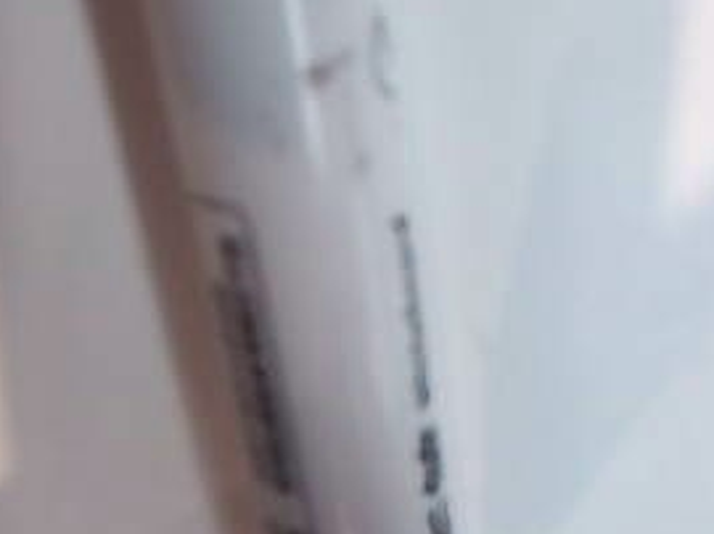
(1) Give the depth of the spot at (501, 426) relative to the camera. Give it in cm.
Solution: 10.6
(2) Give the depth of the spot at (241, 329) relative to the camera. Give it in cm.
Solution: 8.7
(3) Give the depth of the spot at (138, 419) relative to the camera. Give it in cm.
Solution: 10.2
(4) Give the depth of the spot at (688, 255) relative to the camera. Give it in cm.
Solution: 10.0
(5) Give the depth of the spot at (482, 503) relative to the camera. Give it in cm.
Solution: 11.0
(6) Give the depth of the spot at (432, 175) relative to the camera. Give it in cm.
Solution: 9.5
